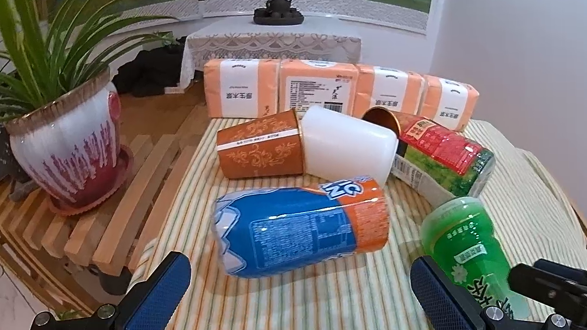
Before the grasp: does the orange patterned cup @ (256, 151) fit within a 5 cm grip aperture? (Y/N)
N
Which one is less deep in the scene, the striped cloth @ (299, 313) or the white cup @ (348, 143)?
the striped cloth
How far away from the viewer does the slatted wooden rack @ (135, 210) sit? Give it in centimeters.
28.0 cm
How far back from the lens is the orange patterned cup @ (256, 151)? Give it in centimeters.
26.1 cm
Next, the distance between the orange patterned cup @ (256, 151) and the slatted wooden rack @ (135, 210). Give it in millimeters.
173 mm
